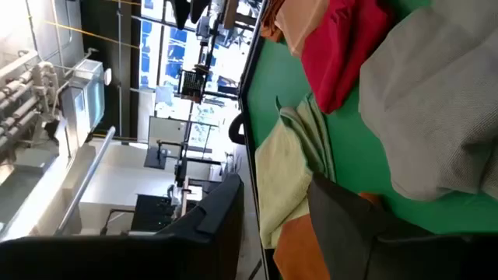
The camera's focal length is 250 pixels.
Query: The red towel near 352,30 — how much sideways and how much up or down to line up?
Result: Just 0.092 meters right and 0.076 meters up.
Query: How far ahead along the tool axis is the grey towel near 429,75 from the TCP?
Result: The grey towel near 429,75: 0.063 meters.
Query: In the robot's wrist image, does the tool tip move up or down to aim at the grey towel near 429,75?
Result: Up, in its own frame.
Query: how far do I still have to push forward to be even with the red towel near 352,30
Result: 0.184 meters or so.
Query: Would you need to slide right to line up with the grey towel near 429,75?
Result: yes
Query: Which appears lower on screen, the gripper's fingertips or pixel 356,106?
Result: In the 2D image, the gripper's fingertips appear lower than pixel 356,106.
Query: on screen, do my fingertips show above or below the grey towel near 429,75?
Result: The fingertips appear below the grey towel near 429,75 in the camera image.
